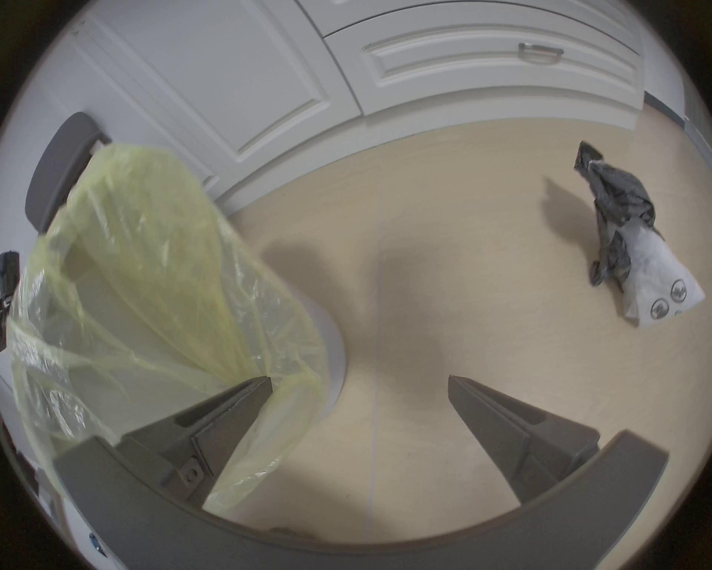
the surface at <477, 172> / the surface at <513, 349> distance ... 0.26 metres
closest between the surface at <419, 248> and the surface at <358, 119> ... the surface at <419, 248>
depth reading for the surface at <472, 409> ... 0.07 metres
